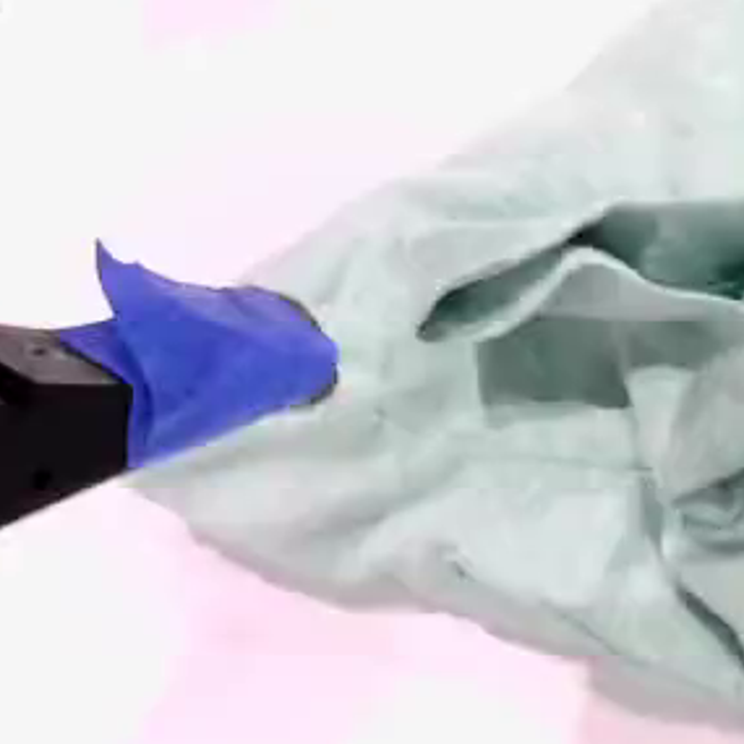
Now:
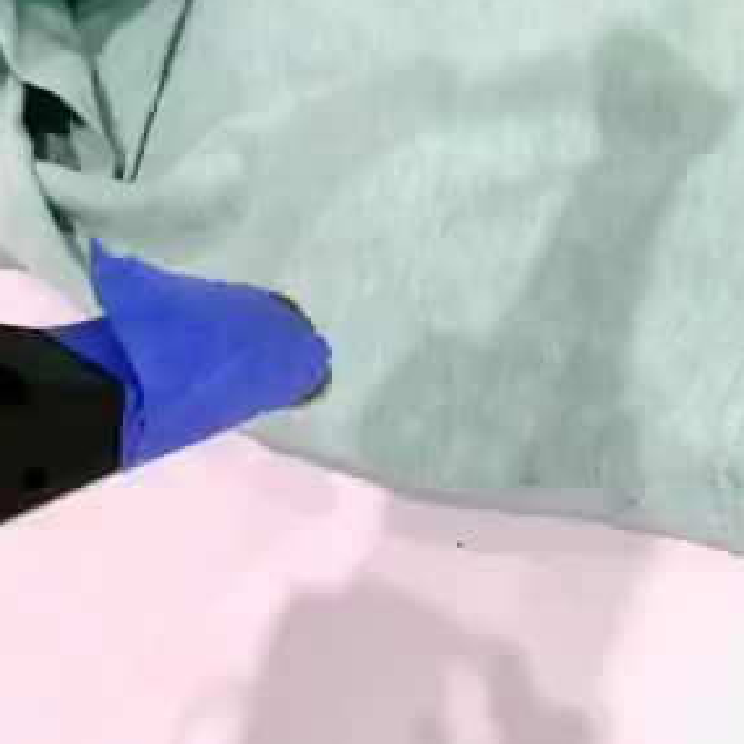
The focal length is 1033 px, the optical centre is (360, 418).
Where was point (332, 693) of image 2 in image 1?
out of view
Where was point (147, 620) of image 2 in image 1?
out of view
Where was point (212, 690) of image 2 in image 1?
out of view
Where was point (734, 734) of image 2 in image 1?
out of view
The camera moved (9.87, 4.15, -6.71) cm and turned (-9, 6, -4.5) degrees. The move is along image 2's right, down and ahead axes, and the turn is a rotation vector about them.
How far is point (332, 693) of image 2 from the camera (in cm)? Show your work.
Match in image 1: out of view, so can't triangulate
Depth ≈ 14.2 cm
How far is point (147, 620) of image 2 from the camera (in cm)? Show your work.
Match in image 1: out of view, so can't triangulate
Depth ≈ 16.4 cm
